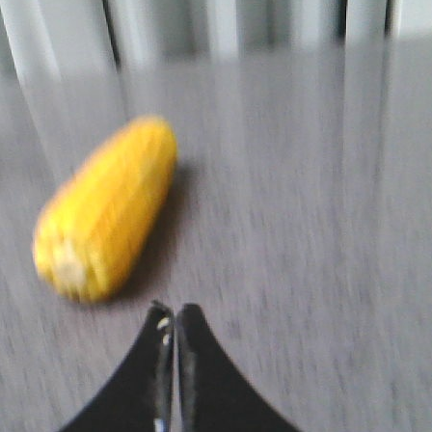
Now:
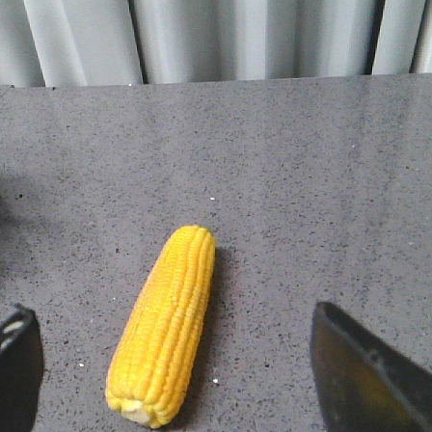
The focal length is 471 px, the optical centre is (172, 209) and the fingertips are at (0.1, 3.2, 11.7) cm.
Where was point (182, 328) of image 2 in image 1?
[132, 189]
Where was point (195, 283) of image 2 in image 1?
[150, 155]
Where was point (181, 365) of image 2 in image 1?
[129, 222]
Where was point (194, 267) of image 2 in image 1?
[151, 147]
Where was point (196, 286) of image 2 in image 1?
[151, 159]
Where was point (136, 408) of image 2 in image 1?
[69, 261]
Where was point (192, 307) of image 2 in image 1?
[145, 174]
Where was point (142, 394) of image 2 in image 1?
[74, 234]
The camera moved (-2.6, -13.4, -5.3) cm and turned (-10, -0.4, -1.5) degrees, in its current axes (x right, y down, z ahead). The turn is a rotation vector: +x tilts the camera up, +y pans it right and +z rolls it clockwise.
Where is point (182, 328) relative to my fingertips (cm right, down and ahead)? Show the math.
In image 1: (132, 189)
Lens distortion: small
With the camera's turn undone = (132, 189) rotated by (10, 0.4, 1.5) degrees = (136, 104)
Shift in y = 104 - 328 = -224 px
Pixels from centre = 104 - 209 = -105 px
Depth = (focal length * move down - pixels from centre * move ahead) / shift = (471 * (-13.4) - (-105) * (-5.3)) / (-224) = (-6311.4 - 556.5) / (-224) = -6867.9 / (-224) = 30.7 cm
Right of the camera = (x - centre x) * depth / focal length = (182 - 172) * 30.7 / 471 = 0.7 cm
Down from the camera = (y - centre y) * depth / focal length = (328 - 209) * 30.7 / 471 = 7.8 cm
Offset = (right, down, depth) - fingertips = (0.7, 7.8, 30.7) - (0.1, 3.2, 11.7) = (0.6, 4.6, 19.0) cm
Between the fingers? no
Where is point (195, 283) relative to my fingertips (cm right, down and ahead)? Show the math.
In image 1: (150, 155)
Lens distortion: small
With the camera's turn undone = (150, 155) rotated by (10, 0.4, 1.5) degrees = (155, 69)
Shift in y = 69 - 283 = -214 px
Pixels from centre = 69 - 209 = -140 px
Depth = (focal length * move down - pixels from centre * move ahead) / shift = (471 * (-13.4) - (-140) * (-5.3)) / (-214) = (-6311.4 - 742) / (-214) = -7053.4 / (-214) = 33.0 cm
Right of the camera = (x - centre x) * depth / focal length = (195 - 172) * 33.0 / 471 = 1.6 cm
Down from the camera = (y - centre y) * depth / focal length = (283 - 209) * 33.0 / 471 = 5.2 cm
Offset = (right, down, depth) - fingertips = (1.6, 5.2, 33.0) - (0.1, 3.2, 11.7) = (1.5, 2.0, 21.3) cm
Between the fingers? no
